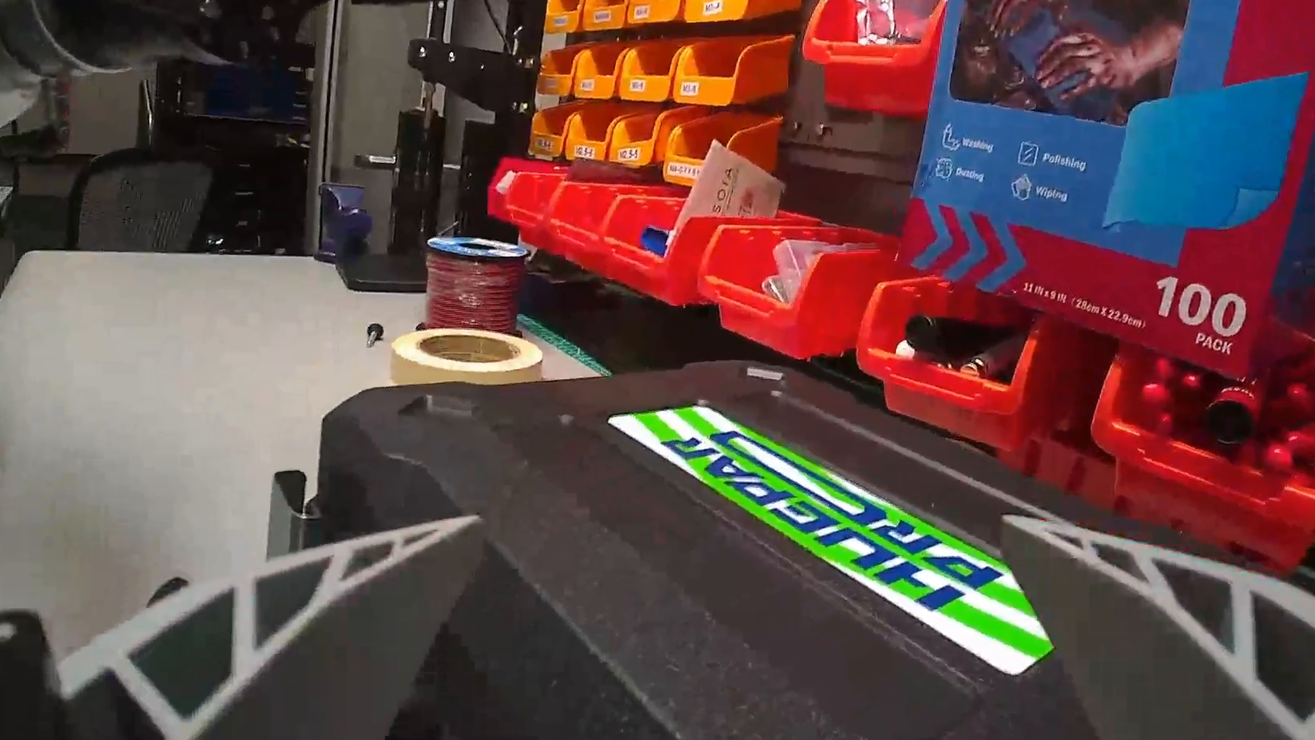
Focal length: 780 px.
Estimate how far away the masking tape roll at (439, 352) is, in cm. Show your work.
Real size ≈ 11.3 cm
Edge pixels: (392, 356), (542, 356)
Size in pixels = 542 - 392 = 150 px
Distance from the camera = focal length × real size / size in pixels = 780 × 11.3 / 150 = 58.8 cm
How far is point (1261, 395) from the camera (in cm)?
29.8
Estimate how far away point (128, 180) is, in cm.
140.4
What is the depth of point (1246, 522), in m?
0.294
